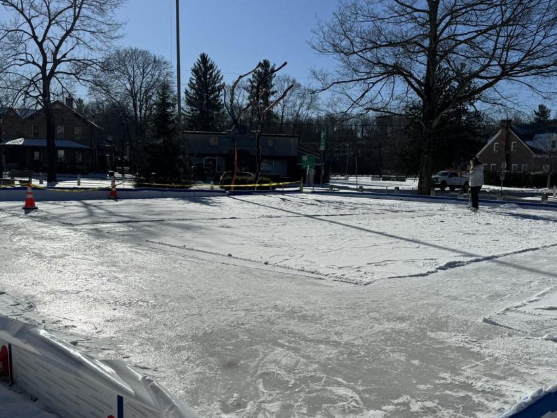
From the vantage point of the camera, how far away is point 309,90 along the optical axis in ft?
96.2

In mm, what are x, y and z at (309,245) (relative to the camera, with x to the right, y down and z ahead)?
(534, 644, 9035)

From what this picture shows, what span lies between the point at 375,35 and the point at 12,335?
2540 cm

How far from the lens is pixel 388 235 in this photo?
34.9 feet

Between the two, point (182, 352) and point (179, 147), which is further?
point (179, 147)

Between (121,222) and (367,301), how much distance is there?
7.87 m

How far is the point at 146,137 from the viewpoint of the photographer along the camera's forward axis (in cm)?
2831

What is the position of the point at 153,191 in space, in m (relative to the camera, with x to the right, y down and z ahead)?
(-5.27, -0.74, 21.72)

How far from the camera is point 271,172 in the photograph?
141ft

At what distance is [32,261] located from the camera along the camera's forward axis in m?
7.22

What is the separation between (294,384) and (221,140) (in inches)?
1531

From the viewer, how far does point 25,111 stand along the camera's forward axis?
38.9m

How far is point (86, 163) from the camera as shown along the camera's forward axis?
174 ft

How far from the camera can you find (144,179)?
1111 inches

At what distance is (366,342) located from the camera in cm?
414

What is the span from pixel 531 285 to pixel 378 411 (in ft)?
13.3

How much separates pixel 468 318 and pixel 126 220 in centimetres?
907

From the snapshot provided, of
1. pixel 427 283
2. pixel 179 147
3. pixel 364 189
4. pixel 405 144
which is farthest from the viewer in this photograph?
pixel 405 144

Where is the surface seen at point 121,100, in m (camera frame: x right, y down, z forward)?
(-18.02, -12.41, 59.26)

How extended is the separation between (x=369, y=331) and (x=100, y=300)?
2.75 metres

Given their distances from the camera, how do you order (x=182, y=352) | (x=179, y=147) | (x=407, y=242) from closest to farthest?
(x=182, y=352), (x=407, y=242), (x=179, y=147)

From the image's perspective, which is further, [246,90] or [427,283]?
[246,90]

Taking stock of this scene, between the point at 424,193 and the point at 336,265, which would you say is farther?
the point at 424,193
